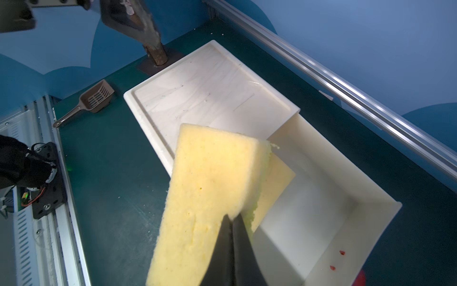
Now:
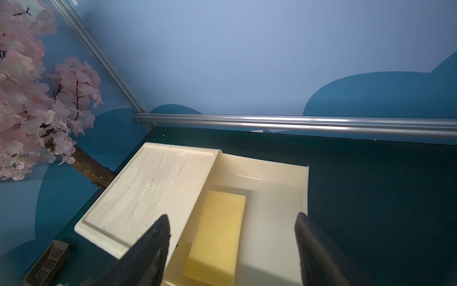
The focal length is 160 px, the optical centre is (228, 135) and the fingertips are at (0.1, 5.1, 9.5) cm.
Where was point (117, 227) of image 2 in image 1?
[162, 122]
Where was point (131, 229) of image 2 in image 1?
[175, 134]
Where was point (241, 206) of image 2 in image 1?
[287, 181]
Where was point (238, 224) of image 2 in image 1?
[275, 195]
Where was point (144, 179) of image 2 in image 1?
[201, 87]
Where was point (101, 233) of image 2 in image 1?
[147, 118]
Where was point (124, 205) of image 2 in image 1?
[174, 103]
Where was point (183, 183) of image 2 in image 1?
[242, 121]
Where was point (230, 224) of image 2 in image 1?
[267, 189]
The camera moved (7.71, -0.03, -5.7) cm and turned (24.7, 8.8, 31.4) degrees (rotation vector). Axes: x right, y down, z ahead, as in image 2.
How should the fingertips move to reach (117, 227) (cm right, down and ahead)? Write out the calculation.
In image 1: (162, 122)
Lens distortion: small
With the camera's turn undone = (162, 122) rotated by (-24.7, -8.8, -31.4) degrees = (147, 245)
Parallax in x = 147 - 117 = 30 px
Pixels from centre = 147 - 228 = -81 px
Depth = (focal length × move right - pixels from centre × move ahead) / parallax = (160 × 7.71 - (-81) × (-5.7)) / 30 = (1233.6 - 461.7) / 30 = 771.9 / 30 = 25.7 cm
Right of the camera ≈ -17.9 cm
Down from the camera ≈ 14.0 cm
From the fingertips = (right, down, depth) - fingertips = (-17.9, 14.0, 25.7) - (0.1, 5.1, 9.5) = (-18.0, 8.9, 16.2) cm
Between the fingers? no
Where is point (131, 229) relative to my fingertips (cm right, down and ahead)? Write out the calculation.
In image 1: (175, 134)
Lens distortion: small
With the camera's turn undone = (175, 134) rotated by (-24.7, -8.8, -31.4) degrees = (167, 250)
Parallax in x = 167 - 131 = 36 px
Pixels from centre = 167 - 228 = -61 px
Depth = (focal length × move right - pixels from centre × move ahead) / parallax = (160 × 7.71 - (-61) × (-5.7)) / 36 = (1233.6 - 347.7) / 36 = 885.9 / 36 = 24.6 cm
Right of the camera ≈ -15.0 cm
Down from the camera ≈ 13.6 cm
From the fingertips = (right, down, depth) - fingertips = (-15.0, 13.6, 24.6) - (0.1, 5.1, 9.5) = (-15.1, 8.5, 15.1) cm
Between the fingers? no
